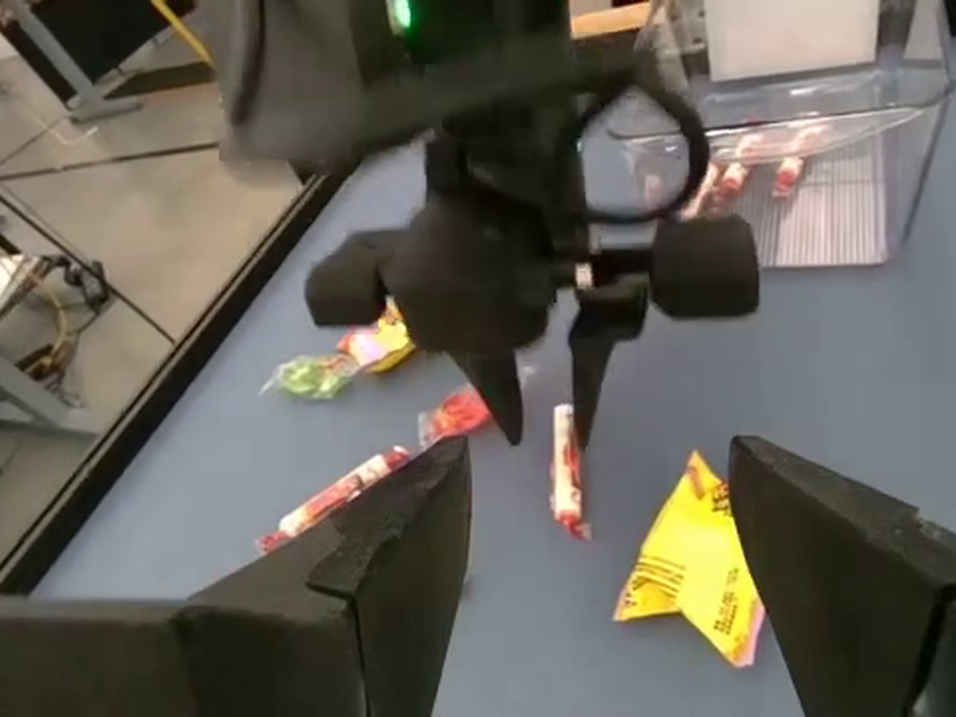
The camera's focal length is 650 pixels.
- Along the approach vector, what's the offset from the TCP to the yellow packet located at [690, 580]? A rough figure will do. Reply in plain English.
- The approach-axis offset between the TCP and the yellow packet located at [690, 580] is 10 cm.
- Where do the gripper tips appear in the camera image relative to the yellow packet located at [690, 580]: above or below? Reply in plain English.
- In the camera image, the gripper tips are above the yellow packet located at [690, 580].
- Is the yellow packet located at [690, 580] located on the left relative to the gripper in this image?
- no
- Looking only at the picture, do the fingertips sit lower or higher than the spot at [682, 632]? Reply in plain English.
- In the picture, the fingertips appear higher than the spot at [682, 632].
